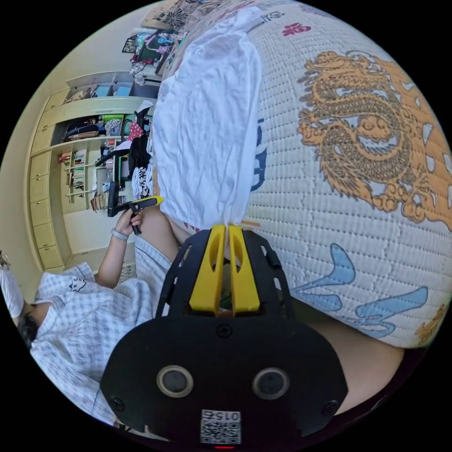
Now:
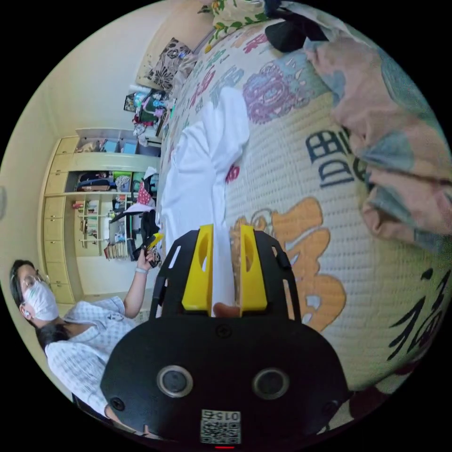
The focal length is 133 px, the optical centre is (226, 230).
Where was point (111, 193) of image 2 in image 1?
[100, 138]
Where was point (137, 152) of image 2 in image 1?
[131, 94]
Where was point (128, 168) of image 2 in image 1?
[120, 111]
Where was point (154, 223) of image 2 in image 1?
[145, 150]
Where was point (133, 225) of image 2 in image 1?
[123, 172]
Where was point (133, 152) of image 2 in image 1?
[127, 94]
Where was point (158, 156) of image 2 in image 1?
[155, 97]
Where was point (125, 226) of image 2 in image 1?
[114, 172]
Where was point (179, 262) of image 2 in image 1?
on the gripper
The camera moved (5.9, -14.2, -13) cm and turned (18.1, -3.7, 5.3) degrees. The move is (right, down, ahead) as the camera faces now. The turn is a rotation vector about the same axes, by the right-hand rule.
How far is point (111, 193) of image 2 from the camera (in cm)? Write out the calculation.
In image 1: (100, 138)
Lens distortion: too large to triangulate
Depth by eye ≈ 180.1 cm
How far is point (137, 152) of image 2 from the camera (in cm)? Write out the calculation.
In image 1: (131, 94)
Lens distortion: too large to triangulate
Depth by eye ≈ 213.8 cm
